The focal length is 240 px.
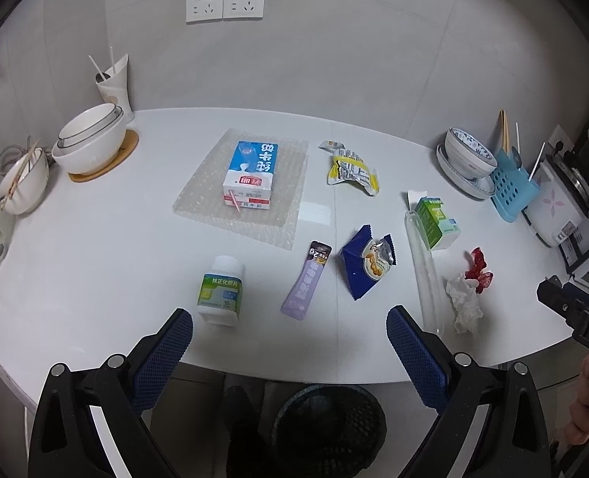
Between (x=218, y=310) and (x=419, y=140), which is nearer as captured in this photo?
(x=218, y=310)

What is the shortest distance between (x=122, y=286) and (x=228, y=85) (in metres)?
0.48

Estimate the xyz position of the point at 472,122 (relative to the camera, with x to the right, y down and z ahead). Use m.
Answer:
(0.472, -0.312, 0.455)

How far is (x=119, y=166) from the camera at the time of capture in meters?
0.37

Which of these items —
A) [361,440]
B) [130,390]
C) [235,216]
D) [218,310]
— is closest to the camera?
[130,390]

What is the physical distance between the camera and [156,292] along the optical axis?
25.1 centimetres

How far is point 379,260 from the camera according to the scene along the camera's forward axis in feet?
0.93

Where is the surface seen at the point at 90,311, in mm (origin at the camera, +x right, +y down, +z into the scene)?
(-262, 91, 217)

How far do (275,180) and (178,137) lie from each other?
250mm

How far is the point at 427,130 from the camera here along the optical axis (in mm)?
513

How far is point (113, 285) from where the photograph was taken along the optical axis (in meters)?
0.24

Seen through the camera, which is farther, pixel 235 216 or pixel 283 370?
pixel 235 216

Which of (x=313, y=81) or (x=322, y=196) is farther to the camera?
(x=313, y=81)

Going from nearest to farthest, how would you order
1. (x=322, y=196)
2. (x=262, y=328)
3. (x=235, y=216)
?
(x=262, y=328)
(x=235, y=216)
(x=322, y=196)

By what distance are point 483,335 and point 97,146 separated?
717mm

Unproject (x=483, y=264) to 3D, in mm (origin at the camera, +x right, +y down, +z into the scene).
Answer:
(315, 39, 311)

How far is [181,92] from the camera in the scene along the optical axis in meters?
0.48

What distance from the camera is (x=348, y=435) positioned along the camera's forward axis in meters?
0.52

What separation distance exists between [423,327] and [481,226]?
0.31 meters

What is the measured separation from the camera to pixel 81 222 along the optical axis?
0.29 metres

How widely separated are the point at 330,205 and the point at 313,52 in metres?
0.35

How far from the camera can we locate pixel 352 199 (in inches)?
15.03

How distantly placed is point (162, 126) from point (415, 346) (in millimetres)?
601
